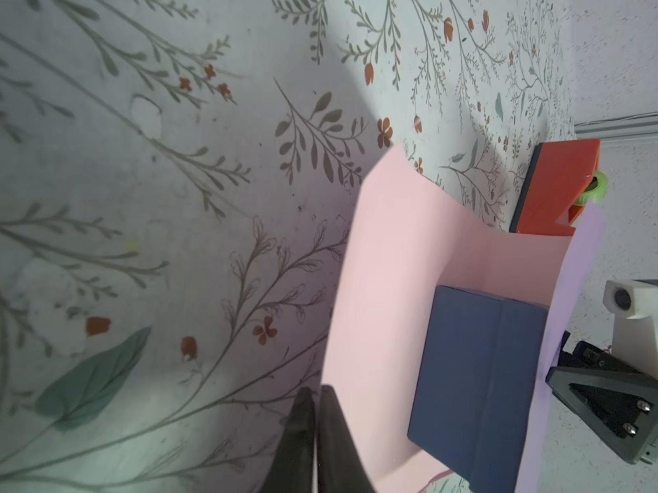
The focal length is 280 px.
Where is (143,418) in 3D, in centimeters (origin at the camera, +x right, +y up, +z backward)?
(-6.1, -5.3, -9.0)

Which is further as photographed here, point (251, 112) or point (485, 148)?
point (485, 148)

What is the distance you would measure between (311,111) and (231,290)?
0.078m

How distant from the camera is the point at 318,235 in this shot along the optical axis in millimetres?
131

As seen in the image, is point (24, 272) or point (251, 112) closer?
point (24, 272)

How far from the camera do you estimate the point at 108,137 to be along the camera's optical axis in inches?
3.01

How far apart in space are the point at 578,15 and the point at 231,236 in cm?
64.6

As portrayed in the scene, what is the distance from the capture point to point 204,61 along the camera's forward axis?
0.295 feet

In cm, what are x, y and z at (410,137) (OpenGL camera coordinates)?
(5.0, 6.4, -17.2)

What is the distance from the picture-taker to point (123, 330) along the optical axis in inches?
3.31

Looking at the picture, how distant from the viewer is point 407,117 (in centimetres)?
16.7

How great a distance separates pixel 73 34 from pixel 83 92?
0.013m

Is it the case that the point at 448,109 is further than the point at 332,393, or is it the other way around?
the point at 448,109

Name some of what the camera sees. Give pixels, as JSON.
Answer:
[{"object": "navy gift box", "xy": [480, 385]}]

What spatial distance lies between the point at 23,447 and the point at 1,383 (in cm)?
1.9

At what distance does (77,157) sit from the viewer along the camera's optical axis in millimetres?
73

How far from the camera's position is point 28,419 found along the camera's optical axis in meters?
0.073

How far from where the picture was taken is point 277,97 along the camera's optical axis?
0.109m
